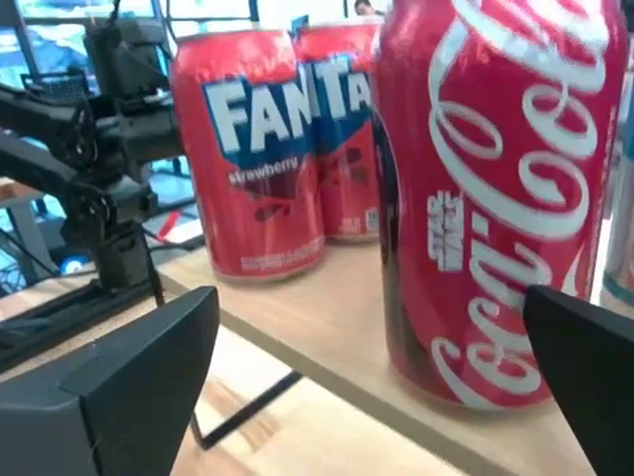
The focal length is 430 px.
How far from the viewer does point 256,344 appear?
198mm

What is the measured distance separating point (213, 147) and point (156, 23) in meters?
0.30

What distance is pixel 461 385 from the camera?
12.5cm

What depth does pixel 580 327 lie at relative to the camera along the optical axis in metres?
0.08

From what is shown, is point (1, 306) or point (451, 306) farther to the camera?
point (1, 306)

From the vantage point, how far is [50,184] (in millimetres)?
480

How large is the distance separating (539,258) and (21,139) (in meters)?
0.56

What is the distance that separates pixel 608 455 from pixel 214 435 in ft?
1.00

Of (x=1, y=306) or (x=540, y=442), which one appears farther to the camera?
(x=1, y=306)

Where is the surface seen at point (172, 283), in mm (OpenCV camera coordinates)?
(-83, 26, 252)

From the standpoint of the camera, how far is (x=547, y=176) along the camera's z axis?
0.10 metres

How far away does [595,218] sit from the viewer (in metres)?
0.11

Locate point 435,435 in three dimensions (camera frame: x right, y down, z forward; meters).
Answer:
(0.037, 0.062, 0.131)

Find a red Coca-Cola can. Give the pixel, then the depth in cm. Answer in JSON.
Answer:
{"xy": [499, 198], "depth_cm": 10.2}

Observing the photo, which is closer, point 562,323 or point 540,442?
point 562,323

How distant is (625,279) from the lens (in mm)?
151

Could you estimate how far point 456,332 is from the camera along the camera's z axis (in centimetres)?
11.9

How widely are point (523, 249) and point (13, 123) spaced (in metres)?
0.54
